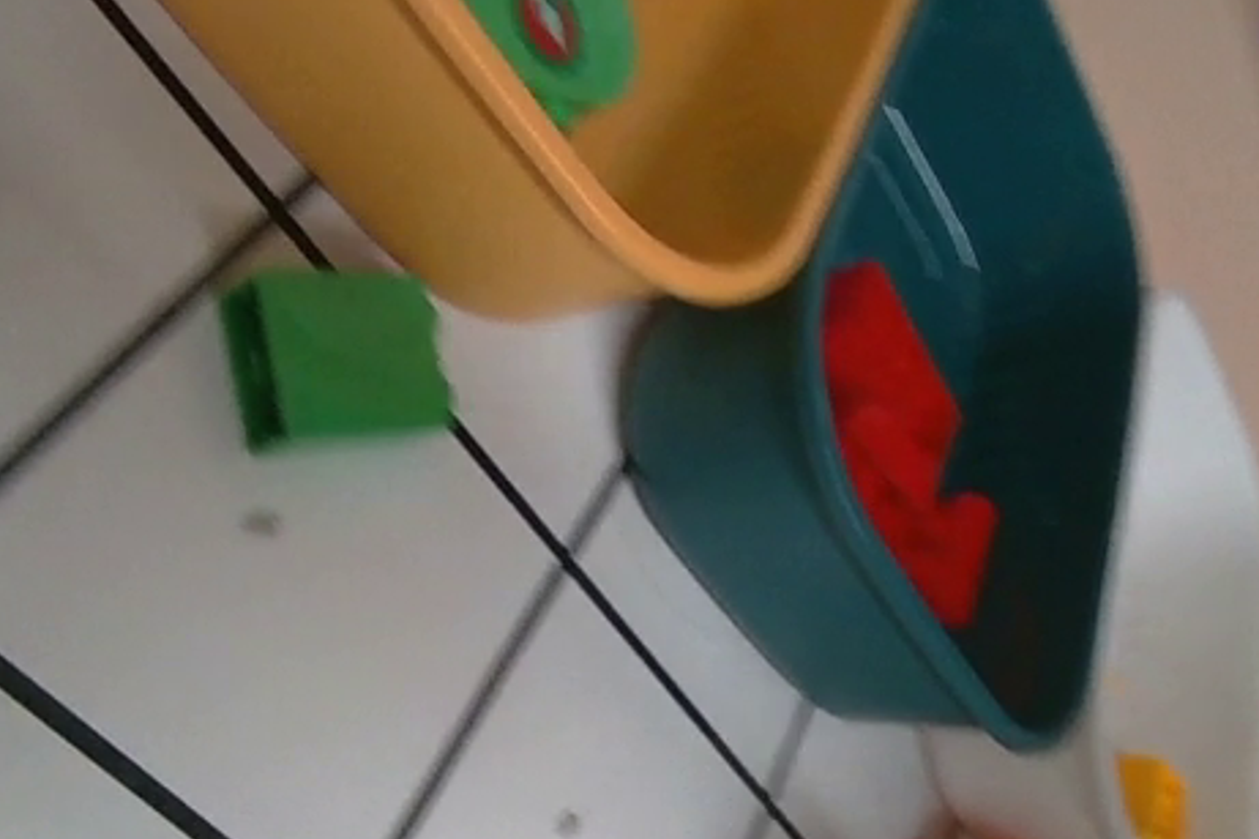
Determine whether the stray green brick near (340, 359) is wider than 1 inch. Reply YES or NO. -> YES
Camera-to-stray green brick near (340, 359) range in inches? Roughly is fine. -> approximately 8 inches
